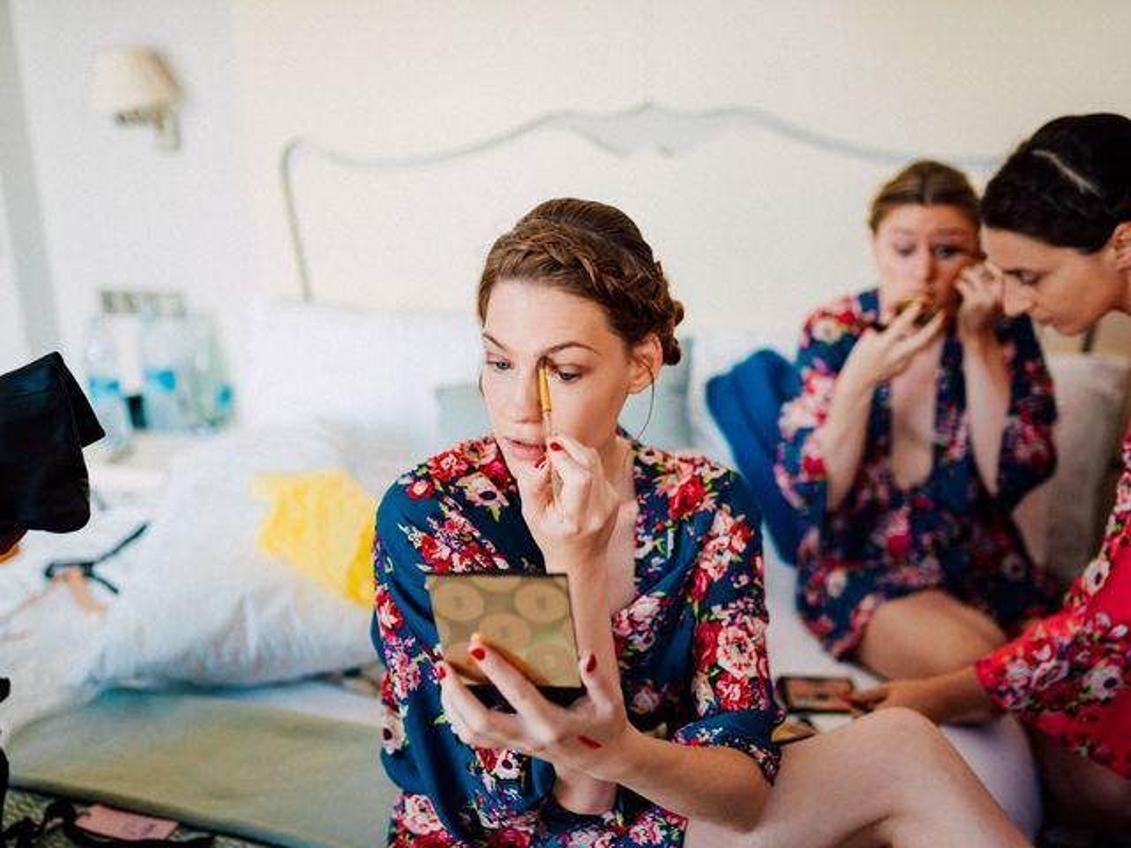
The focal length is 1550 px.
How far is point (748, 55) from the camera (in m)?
2.85
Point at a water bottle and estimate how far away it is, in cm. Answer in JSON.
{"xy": [106, 382], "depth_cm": 318.2}
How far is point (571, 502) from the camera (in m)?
1.76
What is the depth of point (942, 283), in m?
2.60
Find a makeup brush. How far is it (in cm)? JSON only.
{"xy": [548, 426], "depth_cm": 183.5}
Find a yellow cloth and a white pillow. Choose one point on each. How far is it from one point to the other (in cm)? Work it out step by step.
Yellow cloth: at (320, 529), depth: about 252.3 cm
White pillow: at (228, 578), depth: about 245.7 cm
Offset in the image plane: about 15.4 cm
Depth offset = 252.3 - 245.7 = 6.6 cm
Straight-line distance = sqrt(offset in the image plane^2 + depth offset^2) = sqrt(15.4^2 + 6.6^2) = 16.8 cm
